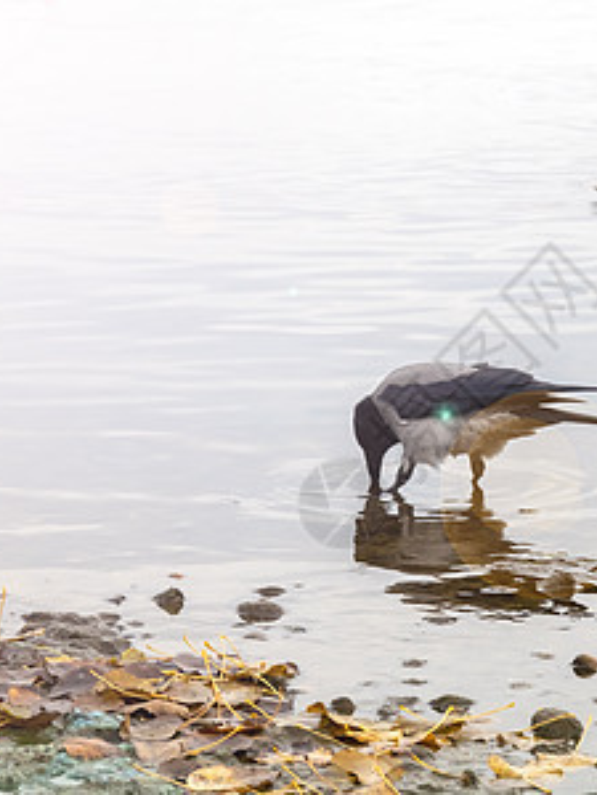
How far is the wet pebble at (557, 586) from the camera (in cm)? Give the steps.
Opposite edges: (541, 586), (577, 586)
Actual size: about 16.8 cm
Apparent size = 577 - 541 = 36 px
Focal length: about 1710 px
Depth = focal length * actual size / apparent size = 1710 * 16.8 / 36 = 798.0 cm
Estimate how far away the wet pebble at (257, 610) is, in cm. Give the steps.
Opposite edges: (236, 611), (283, 610)
Actual size: about 20.8 cm
Apparent size = sqrt((283 - 236)^2 + (611 - 610)^2) = 47 px
Depth = focal length * actual size / apparent size = 1710 * 20.8 / 47 = 756.8 cm
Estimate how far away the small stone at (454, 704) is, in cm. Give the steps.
Opposite edges: (428, 703), (473, 704)
Actual size: about 16.4 cm
Apparent size = sqrt((473 - 428)^2 + (704 - 703)^2) = 45 px
Depth = focal length * actual size / apparent size = 1710 * 16.4 / 45 = 623.2 cm
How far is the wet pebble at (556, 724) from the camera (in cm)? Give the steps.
Opposite edges: (530, 722), (583, 729)
Actual size: about 18.6 cm
Apparent size = sqrt((583 - 530)^2 + (729 - 722)^2) = 53 px
Depth = focal length * actual size / apparent size = 1710 * 18.6 / 53 = 600.1 cm
